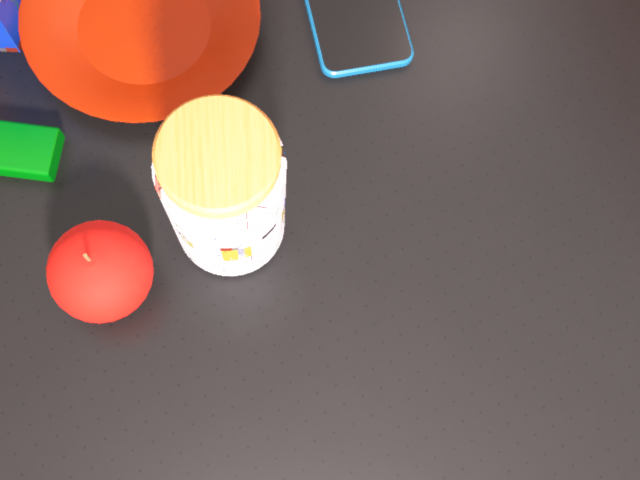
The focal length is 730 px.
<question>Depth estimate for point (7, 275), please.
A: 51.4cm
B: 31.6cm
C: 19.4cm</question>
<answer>A: 51.4cm</answer>
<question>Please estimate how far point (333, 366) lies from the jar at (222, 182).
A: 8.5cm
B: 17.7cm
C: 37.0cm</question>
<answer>B: 17.7cm</answer>
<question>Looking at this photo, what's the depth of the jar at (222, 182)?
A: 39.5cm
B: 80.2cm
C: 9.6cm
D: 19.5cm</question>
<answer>A: 39.5cm</answer>
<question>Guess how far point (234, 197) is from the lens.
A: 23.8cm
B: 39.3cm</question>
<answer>B: 39.3cm</answer>
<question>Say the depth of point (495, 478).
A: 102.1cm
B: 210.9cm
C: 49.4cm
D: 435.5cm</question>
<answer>C: 49.4cm</answer>
